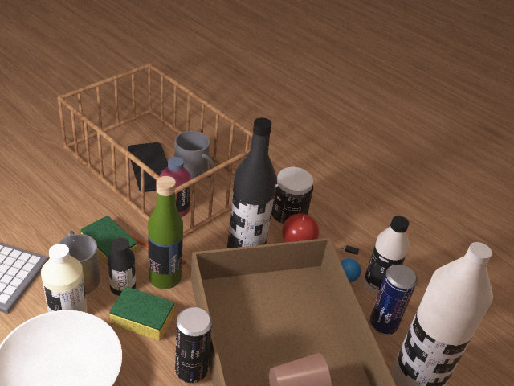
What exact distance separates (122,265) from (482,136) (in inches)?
40.40

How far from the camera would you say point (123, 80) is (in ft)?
5.372

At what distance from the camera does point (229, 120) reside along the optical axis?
51.71 inches

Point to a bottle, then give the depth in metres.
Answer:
(121,266), 1.058 metres

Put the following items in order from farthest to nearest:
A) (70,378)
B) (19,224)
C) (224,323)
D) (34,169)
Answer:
1. (34,169)
2. (19,224)
3. (224,323)
4. (70,378)

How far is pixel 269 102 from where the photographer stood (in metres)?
1.632

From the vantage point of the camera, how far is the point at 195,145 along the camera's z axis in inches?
54.62

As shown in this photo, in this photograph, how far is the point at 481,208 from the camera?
139.6 cm

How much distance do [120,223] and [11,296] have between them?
25.7cm

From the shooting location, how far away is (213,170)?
1179 mm

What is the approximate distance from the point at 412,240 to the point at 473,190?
256 millimetres

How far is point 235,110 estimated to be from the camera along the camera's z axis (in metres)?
1.588

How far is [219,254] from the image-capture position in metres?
1.117

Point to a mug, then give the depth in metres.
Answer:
(196, 158), 1.324 metres

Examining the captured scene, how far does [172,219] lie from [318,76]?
0.875 metres

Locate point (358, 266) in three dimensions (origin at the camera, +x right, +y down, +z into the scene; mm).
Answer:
(191, 138, 1167)

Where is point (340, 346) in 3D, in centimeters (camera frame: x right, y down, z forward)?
(14.5, 26.4, 107.3)

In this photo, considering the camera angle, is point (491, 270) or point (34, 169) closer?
point (491, 270)

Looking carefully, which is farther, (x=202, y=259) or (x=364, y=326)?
(x=202, y=259)
